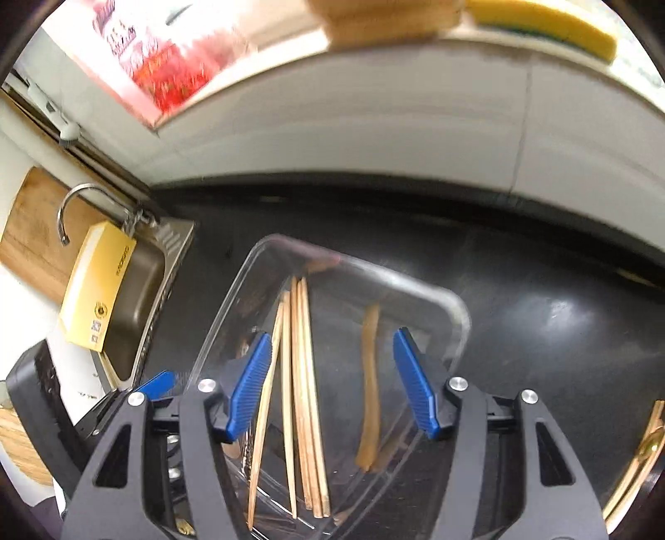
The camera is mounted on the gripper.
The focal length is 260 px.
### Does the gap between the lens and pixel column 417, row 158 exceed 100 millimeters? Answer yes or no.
Yes.

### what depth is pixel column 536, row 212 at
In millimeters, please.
161

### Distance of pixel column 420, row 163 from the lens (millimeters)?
194

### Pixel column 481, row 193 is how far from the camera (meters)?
0.185

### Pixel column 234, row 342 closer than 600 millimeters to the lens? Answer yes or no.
Yes.

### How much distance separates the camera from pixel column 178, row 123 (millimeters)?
241

